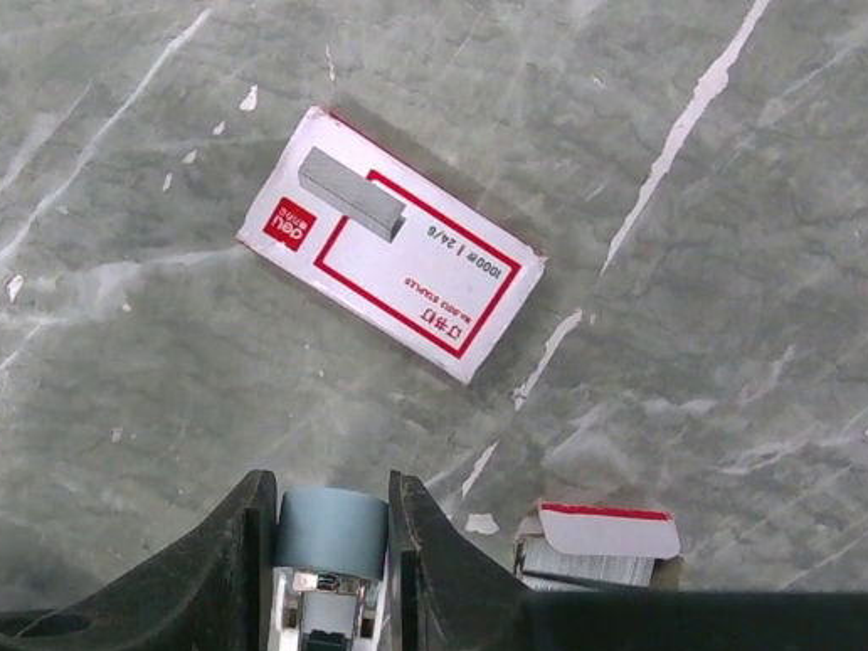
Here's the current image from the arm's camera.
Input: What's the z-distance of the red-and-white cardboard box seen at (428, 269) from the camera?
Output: 0.176 meters
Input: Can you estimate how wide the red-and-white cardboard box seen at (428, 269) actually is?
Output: 0.036 meters
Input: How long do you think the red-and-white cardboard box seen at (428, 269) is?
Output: 0.067 meters
